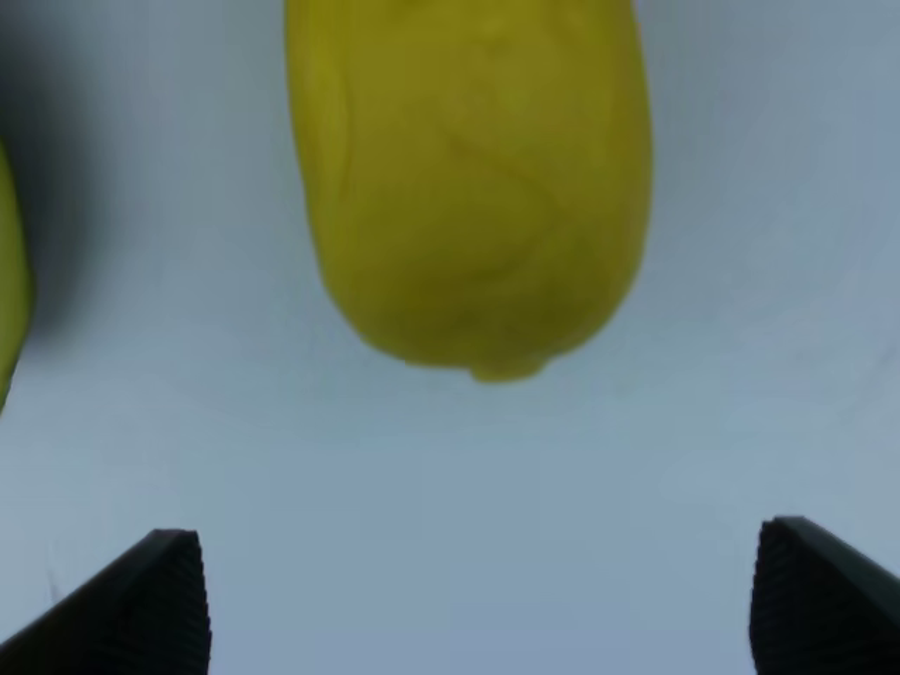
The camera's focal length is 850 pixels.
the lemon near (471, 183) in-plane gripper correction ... Left 0 inches, up 2 inches.
